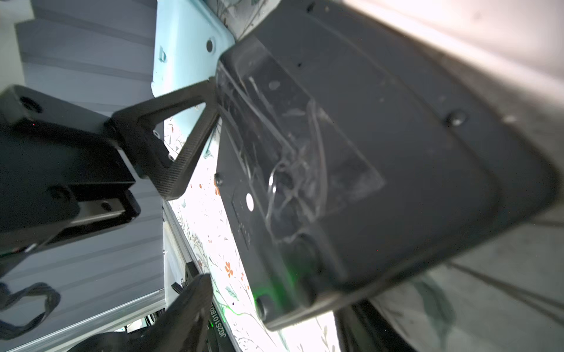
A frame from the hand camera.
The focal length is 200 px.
The camera sees pixel [137, 18] at a depth of 32.2 centimetres.
In camera coordinates, pixel [128, 245] has a depth of 44.3 centimetres.
From pixel [397, 17] to pixel [72, 143] it is 15.5 centimetres.
The z-distance from the camera to pixel [72, 143] is 10.2 centimetres.
Seen from the camera, pixel [436, 316] lies at a depth of 6.7 centimetres.
